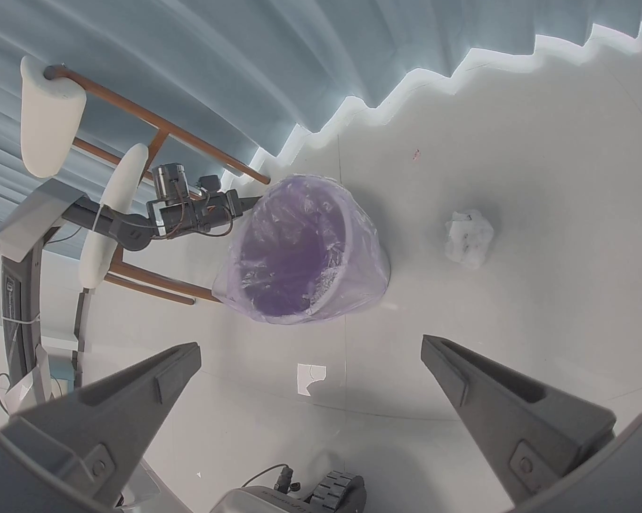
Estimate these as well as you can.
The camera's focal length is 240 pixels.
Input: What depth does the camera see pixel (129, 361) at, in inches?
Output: 46.0 inches
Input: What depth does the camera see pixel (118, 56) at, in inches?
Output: 15.5 inches
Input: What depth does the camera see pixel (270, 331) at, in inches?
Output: 25.7 inches
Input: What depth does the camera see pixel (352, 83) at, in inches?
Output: 21.6 inches
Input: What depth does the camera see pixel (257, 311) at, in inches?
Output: 14.0 inches
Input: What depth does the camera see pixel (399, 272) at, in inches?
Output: 19.7 inches
